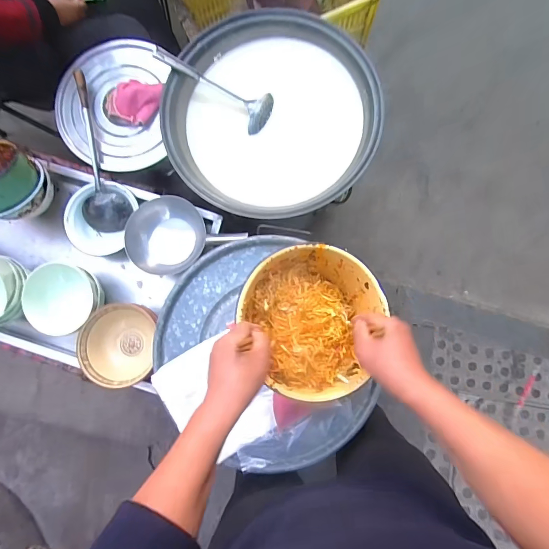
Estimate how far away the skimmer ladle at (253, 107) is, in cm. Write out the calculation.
Edges: (157, 46), (261, 130)
Physical size ~ 33.2 cm
Size in the image = sqrt((261 - 157)**2 + (130 - 46)**2) = 134 px
Focal length ~ 350 px
Depth = focal length * physical size / size in the image = 350 * 33.2 / 134 = 86.7 cm
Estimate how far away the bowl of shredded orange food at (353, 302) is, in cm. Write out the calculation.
Edges: (312, 244), (312, 402)
Physical size ~ 26.7 cm
Size in the image = 402 - 244 = 158 px
Depth = focal length * physical size / size in the image = 350 * 26.7 / 158 = 59.1 cm
